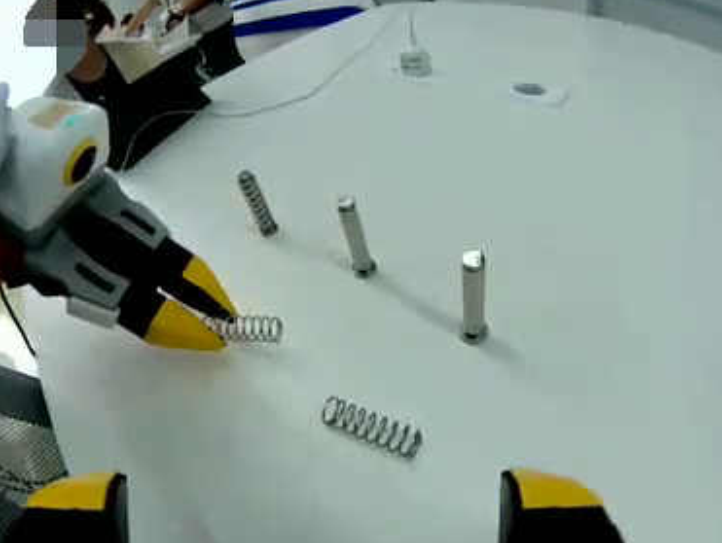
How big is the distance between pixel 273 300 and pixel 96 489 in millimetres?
200

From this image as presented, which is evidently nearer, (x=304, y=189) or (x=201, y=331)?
(x=201, y=331)

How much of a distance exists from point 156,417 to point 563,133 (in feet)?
1.399

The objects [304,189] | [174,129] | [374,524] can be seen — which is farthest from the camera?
[174,129]

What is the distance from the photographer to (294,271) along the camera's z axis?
29.5 centimetres

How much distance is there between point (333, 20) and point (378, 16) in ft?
6.826

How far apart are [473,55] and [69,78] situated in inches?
35.69

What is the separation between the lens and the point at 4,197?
0.460 ft

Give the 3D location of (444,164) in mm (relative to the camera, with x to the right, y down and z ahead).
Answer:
(76, -96, 355)

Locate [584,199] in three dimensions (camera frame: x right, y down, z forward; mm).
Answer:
(178, -57, 286)

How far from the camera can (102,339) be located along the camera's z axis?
289 millimetres

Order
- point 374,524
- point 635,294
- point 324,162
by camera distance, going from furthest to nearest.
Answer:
point 324,162, point 635,294, point 374,524

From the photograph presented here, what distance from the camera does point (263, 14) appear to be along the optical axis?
301.3 cm

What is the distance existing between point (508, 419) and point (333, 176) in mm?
273

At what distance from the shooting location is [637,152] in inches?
12.43

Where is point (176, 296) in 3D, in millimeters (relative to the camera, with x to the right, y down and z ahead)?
(-117, 16, 241)

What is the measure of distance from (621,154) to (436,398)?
29.4 centimetres

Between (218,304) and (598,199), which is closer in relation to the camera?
(218,304)

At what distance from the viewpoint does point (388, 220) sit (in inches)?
12.36

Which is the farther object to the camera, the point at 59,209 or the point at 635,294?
the point at 635,294

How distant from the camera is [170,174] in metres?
0.490

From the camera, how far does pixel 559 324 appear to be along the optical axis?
0.711 feet

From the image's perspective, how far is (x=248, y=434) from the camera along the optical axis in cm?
20.8
